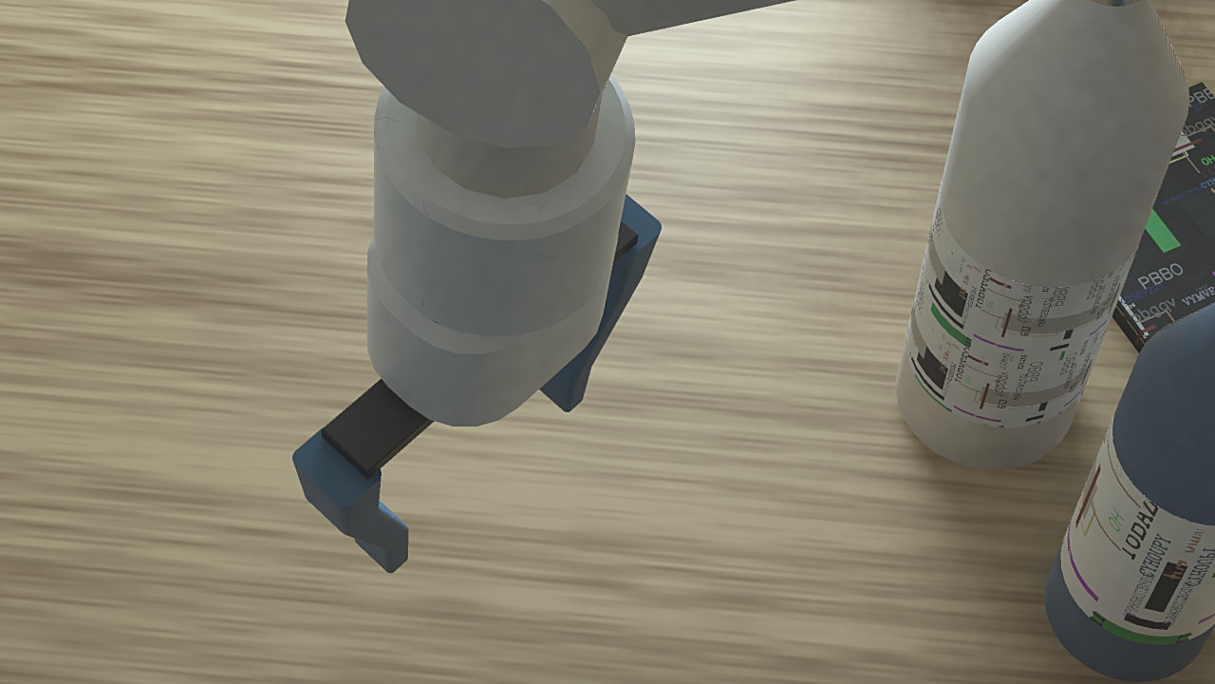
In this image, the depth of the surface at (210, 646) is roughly 937 millimeters.
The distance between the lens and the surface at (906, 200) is 1076 millimeters.
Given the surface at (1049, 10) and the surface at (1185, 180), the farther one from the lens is the surface at (1185, 180).
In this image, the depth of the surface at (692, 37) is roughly 1136 millimeters.
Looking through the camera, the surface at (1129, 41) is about 768 millimeters away.
